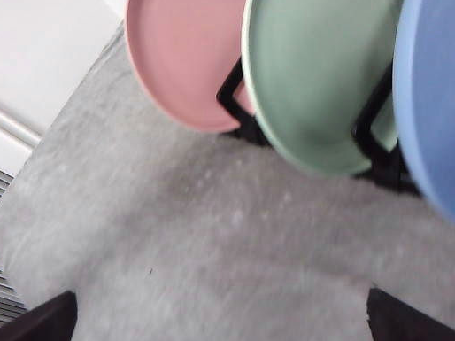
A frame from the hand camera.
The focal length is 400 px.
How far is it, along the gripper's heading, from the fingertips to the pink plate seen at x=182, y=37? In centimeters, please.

approx. 36.3 cm

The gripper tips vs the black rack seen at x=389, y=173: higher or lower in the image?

lower

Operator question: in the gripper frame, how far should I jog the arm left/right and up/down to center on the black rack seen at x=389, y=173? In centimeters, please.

right by 14.1 cm; down by 2.4 cm

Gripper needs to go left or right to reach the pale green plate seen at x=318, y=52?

right

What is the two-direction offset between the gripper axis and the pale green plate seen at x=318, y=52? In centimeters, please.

right by 7.5 cm; up by 7.1 cm

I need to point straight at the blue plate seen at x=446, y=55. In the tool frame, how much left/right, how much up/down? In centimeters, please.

right by 13.3 cm; up by 7.0 cm

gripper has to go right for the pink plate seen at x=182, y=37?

no

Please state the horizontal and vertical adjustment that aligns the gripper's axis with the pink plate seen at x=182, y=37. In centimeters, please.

left by 4.2 cm; up by 8.6 cm

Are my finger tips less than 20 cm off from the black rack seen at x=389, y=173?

no

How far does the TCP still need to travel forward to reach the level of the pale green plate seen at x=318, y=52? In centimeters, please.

approx. 23.5 cm

